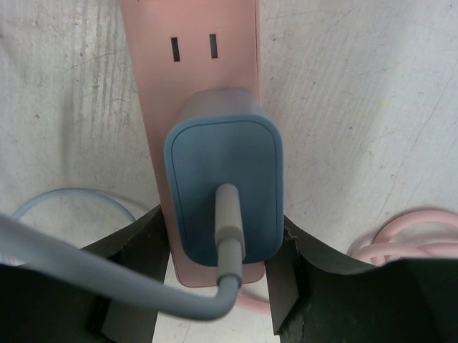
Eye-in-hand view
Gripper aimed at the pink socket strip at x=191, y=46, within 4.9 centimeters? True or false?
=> False
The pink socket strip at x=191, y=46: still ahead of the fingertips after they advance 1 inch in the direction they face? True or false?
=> False
